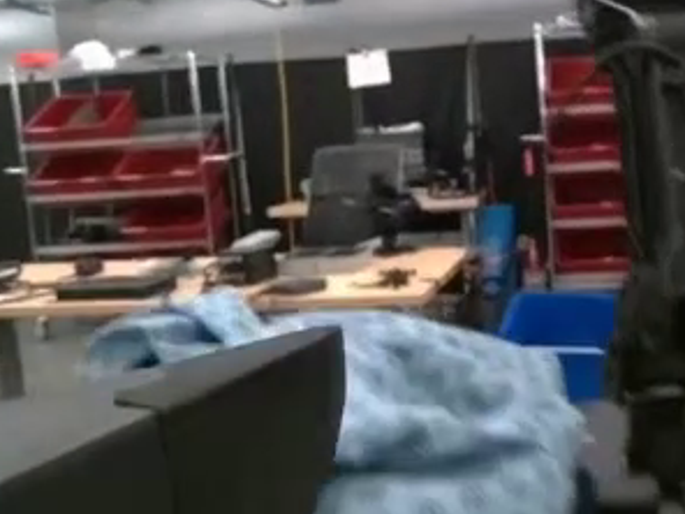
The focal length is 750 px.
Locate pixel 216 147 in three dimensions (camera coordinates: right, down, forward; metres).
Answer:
(-0.732, -0.662, 4.660)

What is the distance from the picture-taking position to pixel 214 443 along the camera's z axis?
7.6 cm

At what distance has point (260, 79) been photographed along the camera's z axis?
4.72m

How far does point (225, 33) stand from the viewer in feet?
16.01

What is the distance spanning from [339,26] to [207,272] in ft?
9.73

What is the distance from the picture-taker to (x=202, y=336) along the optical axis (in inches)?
13.92

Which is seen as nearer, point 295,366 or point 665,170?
point 295,366

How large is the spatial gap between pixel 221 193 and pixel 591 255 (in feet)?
7.28

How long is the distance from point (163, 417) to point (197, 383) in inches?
0.39

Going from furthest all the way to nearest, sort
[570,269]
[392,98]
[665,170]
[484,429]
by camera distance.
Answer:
[392,98] > [570,269] > [665,170] > [484,429]

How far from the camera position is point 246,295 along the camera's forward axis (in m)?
1.89

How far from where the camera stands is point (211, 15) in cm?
491.5

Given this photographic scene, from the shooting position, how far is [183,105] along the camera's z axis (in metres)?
4.70

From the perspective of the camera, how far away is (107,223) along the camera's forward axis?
4.64 metres

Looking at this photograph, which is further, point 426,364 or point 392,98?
point 392,98

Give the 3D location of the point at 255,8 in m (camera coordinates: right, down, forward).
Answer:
(-0.531, -1.577, 4.848)

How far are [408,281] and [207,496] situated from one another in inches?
72.12

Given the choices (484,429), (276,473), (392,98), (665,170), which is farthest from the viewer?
(392,98)

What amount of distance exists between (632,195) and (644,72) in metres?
0.08

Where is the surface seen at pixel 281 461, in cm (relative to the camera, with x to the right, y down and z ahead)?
(-0.7, 2.4, 9.0)

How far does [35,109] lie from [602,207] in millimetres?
3381

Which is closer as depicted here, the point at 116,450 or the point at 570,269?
the point at 116,450

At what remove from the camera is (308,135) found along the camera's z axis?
15.314 feet
